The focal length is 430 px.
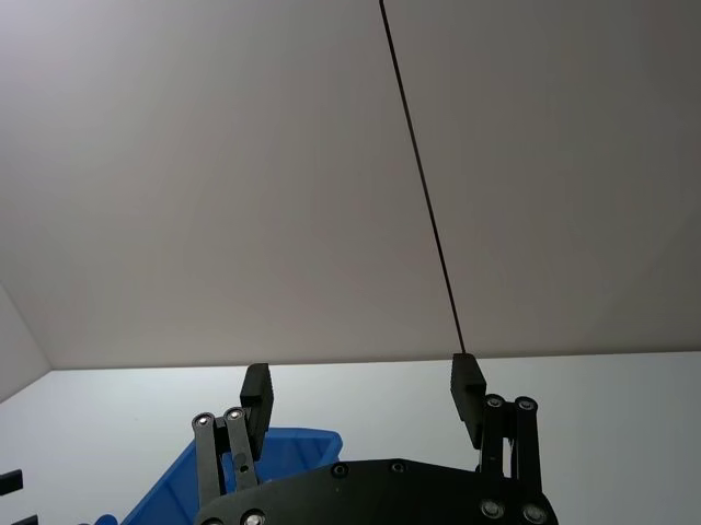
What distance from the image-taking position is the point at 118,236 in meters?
0.74

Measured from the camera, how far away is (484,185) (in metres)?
0.49

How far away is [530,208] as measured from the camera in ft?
1.58

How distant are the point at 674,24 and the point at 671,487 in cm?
38.8

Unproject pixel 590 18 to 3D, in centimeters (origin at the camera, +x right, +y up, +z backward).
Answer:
(22.2, 22.5, -39.1)

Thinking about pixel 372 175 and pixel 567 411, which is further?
pixel 372 175

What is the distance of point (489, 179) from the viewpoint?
486 millimetres

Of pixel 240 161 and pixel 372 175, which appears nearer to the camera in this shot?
pixel 372 175

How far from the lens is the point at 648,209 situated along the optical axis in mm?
436

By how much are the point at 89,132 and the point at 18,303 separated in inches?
20.33

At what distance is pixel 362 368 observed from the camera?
2.077 ft

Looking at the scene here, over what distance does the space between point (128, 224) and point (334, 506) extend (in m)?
0.73

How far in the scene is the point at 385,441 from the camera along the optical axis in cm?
48.6

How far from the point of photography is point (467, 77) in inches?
17.80

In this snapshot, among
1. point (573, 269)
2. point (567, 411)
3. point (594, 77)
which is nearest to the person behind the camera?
point (594, 77)

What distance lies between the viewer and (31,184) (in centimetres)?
76.6

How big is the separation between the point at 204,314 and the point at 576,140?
61.2 cm

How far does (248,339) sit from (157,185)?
0.29 meters

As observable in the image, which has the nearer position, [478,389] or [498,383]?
[478,389]

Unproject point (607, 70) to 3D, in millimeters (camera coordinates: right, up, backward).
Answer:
(244, 182, -402)

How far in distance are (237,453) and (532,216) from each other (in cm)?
44.0

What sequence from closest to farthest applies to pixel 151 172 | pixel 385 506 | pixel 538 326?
pixel 385 506
pixel 538 326
pixel 151 172

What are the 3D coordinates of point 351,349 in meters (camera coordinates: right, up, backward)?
(0.004, -0.133, -0.663)
